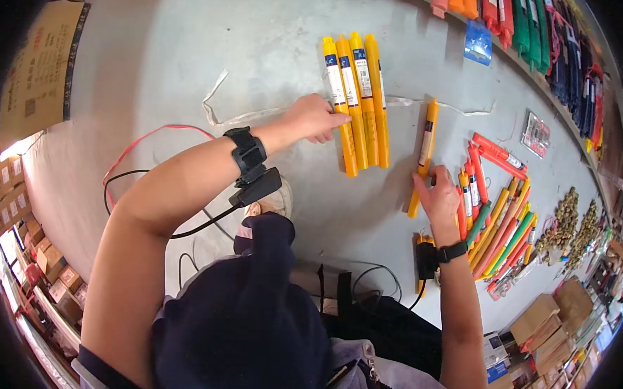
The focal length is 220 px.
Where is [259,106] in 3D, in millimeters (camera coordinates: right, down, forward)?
(-92, -154, 351)

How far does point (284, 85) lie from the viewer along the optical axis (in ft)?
1.105

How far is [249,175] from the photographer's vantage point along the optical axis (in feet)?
0.806

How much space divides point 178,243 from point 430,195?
0.614 metres

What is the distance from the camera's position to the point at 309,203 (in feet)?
1.393

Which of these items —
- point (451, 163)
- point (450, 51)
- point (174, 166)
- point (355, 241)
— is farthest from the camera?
point (355, 241)

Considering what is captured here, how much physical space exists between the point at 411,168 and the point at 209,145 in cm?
34.9

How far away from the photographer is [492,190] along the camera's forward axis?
396 millimetres

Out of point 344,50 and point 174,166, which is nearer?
point 174,166

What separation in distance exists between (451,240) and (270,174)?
1.003 ft

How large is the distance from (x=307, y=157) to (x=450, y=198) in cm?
26.5

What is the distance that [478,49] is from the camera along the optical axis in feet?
0.603

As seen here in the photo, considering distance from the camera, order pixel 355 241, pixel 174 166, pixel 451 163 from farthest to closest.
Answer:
pixel 355 241 > pixel 451 163 > pixel 174 166

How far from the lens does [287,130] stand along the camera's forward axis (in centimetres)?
24.8

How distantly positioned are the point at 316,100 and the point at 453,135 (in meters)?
0.288

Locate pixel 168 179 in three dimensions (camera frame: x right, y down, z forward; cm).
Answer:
(-12.9, -1.3, 16.3)

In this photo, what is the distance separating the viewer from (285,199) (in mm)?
391

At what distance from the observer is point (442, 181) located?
0.327 meters

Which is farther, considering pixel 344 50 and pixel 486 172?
pixel 486 172

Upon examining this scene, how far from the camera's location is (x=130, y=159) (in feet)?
1.271

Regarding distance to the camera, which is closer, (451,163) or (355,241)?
(451,163)

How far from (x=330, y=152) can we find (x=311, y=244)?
210 millimetres

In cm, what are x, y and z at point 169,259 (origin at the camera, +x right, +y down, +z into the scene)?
(-41.8, 19.1, 51.6)
